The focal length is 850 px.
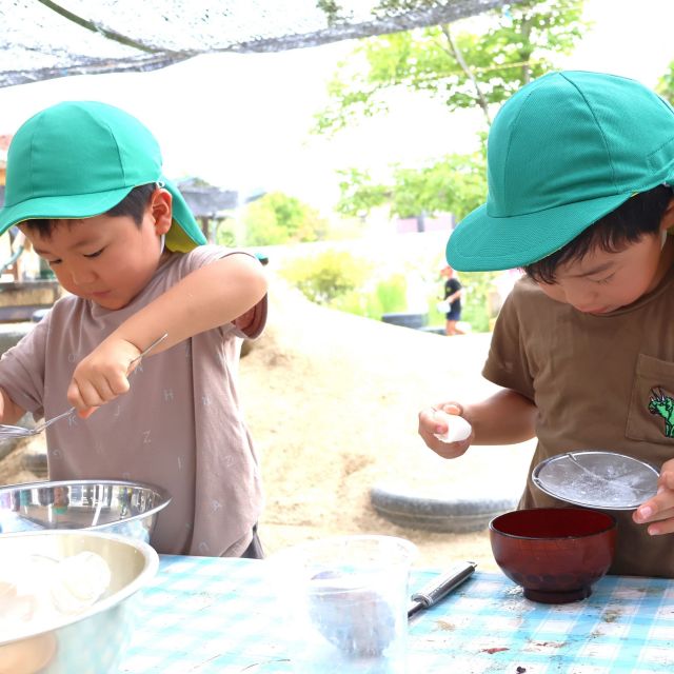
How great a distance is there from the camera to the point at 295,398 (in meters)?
5.95

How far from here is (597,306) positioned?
1.07 metres

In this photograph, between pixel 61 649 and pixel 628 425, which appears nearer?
pixel 61 649

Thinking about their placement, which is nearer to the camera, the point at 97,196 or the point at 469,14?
the point at 97,196

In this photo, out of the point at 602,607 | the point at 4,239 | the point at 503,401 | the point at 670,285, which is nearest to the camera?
the point at 602,607

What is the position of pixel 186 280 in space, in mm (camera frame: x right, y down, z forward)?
(-225, -85, 1275)

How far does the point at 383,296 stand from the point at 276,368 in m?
6.29

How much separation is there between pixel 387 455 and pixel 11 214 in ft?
14.1

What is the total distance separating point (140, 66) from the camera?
3418mm

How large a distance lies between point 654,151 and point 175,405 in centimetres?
86

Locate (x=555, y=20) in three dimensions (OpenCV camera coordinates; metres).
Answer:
(2.81, -4.07, 10.91)

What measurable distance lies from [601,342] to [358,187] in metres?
12.2

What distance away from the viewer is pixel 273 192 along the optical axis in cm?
1543

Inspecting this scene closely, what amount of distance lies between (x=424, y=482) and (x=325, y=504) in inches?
25.9

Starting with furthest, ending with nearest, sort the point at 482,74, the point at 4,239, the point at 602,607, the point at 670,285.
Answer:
the point at 482,74, the point at 4,239, the point at 670,285, the point at 602,607

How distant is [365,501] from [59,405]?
11.7ft

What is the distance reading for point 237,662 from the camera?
34.4 inches

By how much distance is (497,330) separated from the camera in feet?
4.59

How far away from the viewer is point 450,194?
11.7 meters

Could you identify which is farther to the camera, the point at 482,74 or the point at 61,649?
the point at 482,74

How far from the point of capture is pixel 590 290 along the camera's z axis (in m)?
1.04

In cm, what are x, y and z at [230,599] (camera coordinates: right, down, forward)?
(-13, 33, 105)

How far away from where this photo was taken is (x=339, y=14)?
9.57 feet
